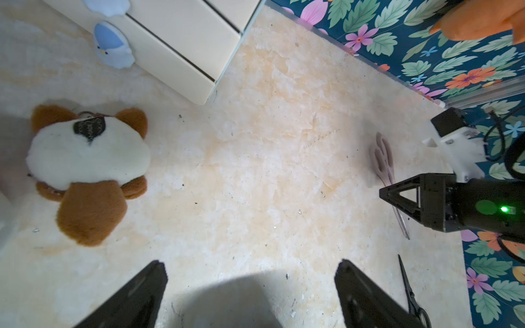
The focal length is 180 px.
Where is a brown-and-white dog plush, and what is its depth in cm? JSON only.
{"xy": [88, 156], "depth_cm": 13.2}
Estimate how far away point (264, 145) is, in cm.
24.9
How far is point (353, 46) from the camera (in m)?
0.398
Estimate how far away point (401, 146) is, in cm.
42.6
